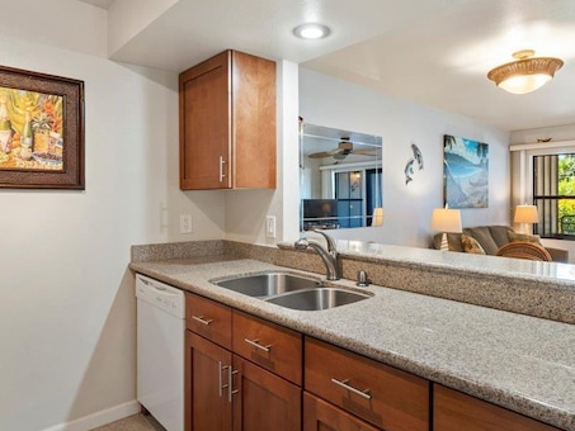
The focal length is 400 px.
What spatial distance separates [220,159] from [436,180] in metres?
3.05

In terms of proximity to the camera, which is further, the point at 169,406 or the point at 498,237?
the point at 498,237

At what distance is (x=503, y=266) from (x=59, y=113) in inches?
87.7

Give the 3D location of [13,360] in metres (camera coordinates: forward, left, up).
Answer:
(2.08, 1.35, -0.71)

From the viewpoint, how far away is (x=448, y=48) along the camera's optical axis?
2654mm

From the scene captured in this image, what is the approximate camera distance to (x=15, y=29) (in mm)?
2018

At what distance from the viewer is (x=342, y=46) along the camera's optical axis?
206 cm

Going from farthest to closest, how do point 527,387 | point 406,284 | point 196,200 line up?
point 196,200
point 406,284
point 527,387

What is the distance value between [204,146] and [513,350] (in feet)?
6.09

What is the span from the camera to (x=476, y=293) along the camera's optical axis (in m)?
1.42

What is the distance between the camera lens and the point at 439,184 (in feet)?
14.8

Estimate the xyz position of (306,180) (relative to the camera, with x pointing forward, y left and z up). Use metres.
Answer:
(3.04, -0.15, 0.27)

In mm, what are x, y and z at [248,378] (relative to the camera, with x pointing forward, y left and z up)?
(1538, 144, -615)

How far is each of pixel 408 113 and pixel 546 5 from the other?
2029mm

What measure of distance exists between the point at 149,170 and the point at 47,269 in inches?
29.5

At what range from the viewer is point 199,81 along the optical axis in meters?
2.37

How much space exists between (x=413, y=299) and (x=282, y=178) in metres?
1.08

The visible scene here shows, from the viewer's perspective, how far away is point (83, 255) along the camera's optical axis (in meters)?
2.26

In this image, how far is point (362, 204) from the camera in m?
3.46

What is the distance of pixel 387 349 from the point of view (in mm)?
1027

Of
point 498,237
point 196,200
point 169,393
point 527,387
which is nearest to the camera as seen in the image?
point 527,387

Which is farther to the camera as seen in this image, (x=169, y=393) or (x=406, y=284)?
(x=169, y=393)

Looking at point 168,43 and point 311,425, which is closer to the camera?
point 311,425
